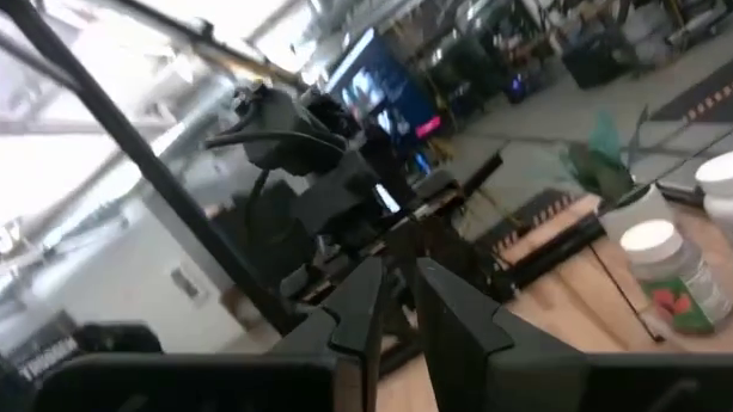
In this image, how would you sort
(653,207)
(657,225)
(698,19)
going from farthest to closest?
(698,19) → (653,207) → (657,225)

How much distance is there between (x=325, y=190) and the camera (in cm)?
31.3

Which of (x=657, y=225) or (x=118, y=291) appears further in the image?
(x=118, y=291)

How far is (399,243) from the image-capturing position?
1.028ft

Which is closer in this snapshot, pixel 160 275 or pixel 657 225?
pixel 657 225

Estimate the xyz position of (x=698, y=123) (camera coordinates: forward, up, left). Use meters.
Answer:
(2.526, 0.542, -2.186)

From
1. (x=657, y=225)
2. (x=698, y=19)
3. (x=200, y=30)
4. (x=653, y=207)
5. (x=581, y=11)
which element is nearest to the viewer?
(x=657, y=225)

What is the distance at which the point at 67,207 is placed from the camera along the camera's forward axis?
403.2 centimetres

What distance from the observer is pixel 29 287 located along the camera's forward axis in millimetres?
3857

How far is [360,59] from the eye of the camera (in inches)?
46.14

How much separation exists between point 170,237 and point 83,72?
4.01 m

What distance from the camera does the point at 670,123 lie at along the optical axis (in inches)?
108.10

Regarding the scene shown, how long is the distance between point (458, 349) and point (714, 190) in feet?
1.49

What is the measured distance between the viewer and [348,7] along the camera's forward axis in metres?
4.39

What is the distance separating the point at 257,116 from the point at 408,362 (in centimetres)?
63.5

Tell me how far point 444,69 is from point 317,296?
4854mm

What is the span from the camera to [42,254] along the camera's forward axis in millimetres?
3926

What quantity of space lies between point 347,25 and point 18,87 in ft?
10.09

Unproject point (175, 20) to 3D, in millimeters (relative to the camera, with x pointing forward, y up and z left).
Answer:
(1975, 955, 986)

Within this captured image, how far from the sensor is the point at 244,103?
321mm

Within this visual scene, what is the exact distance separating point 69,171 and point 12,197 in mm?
512

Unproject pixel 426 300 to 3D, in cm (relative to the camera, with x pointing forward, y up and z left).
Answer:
(9.2, -2.2, -1.4)
